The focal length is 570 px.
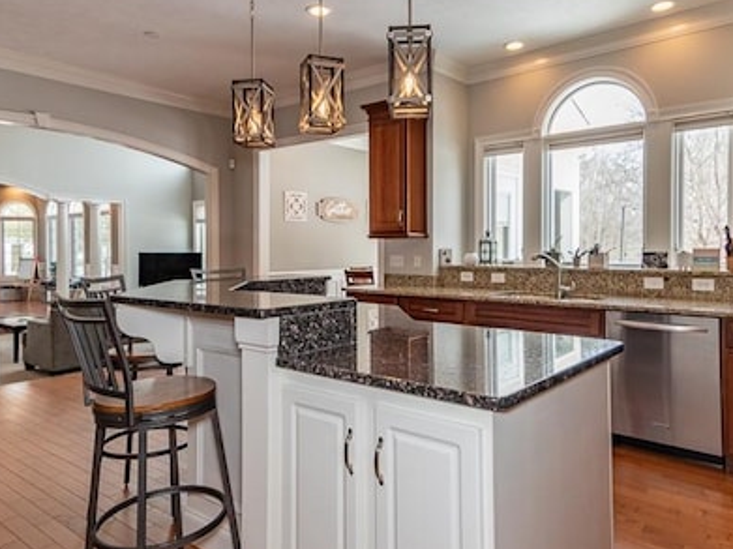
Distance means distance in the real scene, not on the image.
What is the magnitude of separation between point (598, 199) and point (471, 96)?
1494 mm

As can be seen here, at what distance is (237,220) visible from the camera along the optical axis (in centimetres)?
660

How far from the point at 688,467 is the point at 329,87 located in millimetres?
2914

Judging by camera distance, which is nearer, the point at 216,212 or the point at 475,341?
the point at 475,341

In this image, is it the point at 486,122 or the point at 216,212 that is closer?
the point at 486,122

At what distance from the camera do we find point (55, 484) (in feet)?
10.7

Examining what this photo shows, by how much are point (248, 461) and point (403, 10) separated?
318 centimetres

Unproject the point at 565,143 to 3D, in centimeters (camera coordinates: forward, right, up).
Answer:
(460, 164, 108)

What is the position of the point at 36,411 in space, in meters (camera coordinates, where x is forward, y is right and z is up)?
(4.69, -2.63, -1.08)

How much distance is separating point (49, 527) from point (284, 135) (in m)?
4.25

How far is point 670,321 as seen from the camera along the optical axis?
3.29 meters

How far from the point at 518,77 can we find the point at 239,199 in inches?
134

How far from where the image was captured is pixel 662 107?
13.2 feet

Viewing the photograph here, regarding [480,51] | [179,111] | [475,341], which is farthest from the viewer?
[179,111]

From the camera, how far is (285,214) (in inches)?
322

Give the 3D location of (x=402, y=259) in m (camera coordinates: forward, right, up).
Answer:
(5.13, 0.33, 0.14)

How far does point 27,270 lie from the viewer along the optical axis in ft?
46.8

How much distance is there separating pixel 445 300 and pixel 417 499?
2973mm

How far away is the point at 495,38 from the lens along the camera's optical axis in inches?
171

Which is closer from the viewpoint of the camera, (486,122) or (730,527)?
(730,527)

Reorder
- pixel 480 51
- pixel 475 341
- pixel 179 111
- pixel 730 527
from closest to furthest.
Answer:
pixel 475 341 → pixel 730 527 → pixel 480 51 → pixel 179 111

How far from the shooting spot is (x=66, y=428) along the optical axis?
13.9 ft

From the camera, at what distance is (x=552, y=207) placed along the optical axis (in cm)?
472
